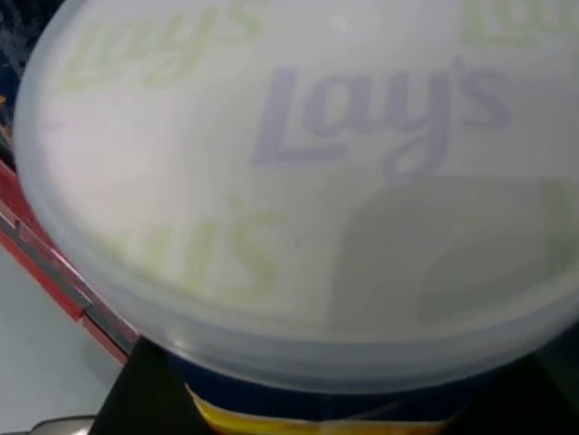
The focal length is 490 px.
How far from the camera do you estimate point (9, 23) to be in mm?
243

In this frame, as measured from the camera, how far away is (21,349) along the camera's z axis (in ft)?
3.889

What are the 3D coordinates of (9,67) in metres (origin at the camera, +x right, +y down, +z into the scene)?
(-0.149, -0.079, 0.259)

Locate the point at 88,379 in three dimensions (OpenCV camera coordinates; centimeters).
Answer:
(-47.7, 38.4, 114.3)

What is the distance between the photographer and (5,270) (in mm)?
1283

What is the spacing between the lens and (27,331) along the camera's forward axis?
47.37 inches

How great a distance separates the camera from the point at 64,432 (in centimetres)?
95.0

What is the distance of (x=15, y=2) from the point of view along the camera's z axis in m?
0.239

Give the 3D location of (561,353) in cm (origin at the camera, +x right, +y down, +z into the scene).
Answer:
(16.7, 8.4, 30.6)

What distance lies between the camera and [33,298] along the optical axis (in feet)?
4.065

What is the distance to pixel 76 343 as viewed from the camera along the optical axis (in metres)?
1.178

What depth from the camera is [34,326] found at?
120.5cm
